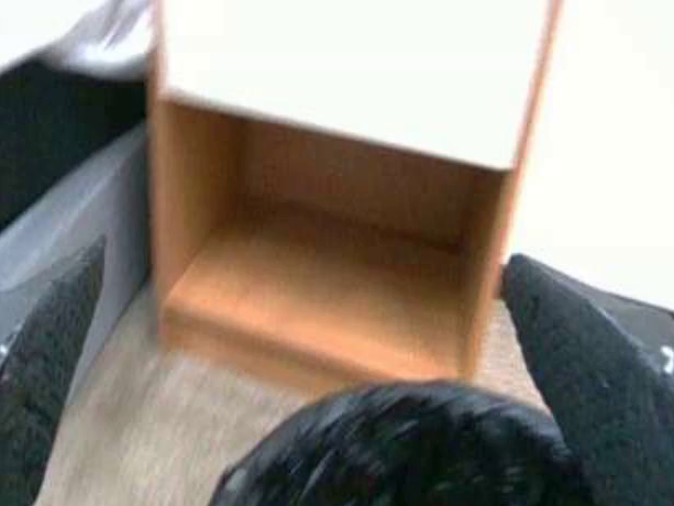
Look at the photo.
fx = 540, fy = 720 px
Depth comparison of the spot at 605,352 and the spot at 211,464: the farther is the spot at 211,464.
Weighing the spot at 65,83 against the spot at 162,331 for camera distance, the nearer is the spot at 65,83.
The camera sees the spot at 500,343 at a depth of 838 millimetres.
Taking depth into account, the spot at 162,331 and the spot at 137,77 are 264 millimetres apart.
Straight-line distance, the spot at 605,352 to the spot at 263,372: 598 millimetres.
